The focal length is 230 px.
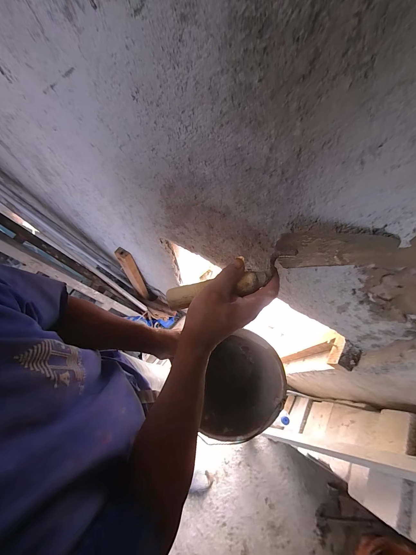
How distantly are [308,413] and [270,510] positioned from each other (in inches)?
18.43

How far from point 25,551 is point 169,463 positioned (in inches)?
5.82

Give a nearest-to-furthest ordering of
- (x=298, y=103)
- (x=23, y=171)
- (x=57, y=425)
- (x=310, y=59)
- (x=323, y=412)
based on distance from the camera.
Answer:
1. (x=310, y=59)
2. (x=298, y=103)
3. (x=57, y=425)
4. (x=23, y=171)
5. (x=323, y=412)

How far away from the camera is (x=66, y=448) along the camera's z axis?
0.688 ft

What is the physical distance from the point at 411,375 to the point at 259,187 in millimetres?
415

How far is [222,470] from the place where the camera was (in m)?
1.08

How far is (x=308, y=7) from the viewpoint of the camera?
0.515 feet

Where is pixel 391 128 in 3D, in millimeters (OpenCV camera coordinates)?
(147, -120, 186)

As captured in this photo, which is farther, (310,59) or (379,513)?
(379,513)

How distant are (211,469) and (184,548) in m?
0.29

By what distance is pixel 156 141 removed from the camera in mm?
339

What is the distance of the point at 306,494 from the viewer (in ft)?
3.37

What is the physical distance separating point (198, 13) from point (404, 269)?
1.159ft

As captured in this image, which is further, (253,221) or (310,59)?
(253,221)

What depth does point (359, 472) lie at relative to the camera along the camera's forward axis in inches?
22.35

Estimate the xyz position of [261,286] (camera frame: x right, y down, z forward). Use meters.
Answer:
(0.069, 0.011, 0.300)

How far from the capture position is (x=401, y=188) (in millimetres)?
220

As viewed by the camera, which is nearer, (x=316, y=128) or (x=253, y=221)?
(x=316, y=128)

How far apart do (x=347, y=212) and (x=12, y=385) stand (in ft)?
1.24

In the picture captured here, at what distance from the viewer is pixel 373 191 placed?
0.24m

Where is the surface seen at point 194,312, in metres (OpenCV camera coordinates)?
(-0.016, 0.042, 0.280)

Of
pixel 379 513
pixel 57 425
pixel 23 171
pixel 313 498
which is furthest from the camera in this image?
pixel 313 498

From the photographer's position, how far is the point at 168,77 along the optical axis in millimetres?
250
